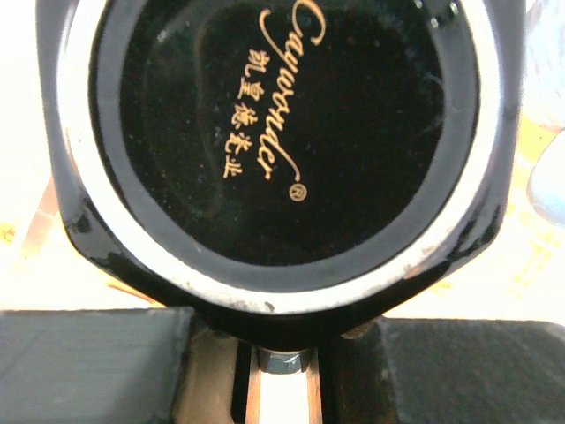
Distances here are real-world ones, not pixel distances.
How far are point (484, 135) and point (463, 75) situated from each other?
1.3cm

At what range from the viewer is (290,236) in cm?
7.5

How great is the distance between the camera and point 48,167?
0.617 feet

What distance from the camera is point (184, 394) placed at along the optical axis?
30mm

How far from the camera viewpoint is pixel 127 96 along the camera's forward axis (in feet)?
0.238

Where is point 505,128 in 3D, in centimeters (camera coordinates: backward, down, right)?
(-6.9, -1.7, 4.4)

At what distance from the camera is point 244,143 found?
7.7 centimetres

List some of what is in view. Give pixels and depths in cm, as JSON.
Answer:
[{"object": "black mug", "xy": [274, 132], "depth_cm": 7.6}]

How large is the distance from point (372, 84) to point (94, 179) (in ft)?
0.204

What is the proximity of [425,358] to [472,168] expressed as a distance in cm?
5.1

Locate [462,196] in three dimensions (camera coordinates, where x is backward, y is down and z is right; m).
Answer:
(-0.071, -0.004, 0.036)

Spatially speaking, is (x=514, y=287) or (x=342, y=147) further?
(x=514, y=287)

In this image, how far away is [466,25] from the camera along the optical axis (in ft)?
0.222

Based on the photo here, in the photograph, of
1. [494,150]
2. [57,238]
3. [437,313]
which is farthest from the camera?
[437,313]

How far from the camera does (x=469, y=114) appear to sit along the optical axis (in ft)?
0.229

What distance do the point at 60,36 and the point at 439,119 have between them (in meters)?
0.078

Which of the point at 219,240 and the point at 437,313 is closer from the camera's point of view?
the point at 219,240

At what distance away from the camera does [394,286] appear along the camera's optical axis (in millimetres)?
71
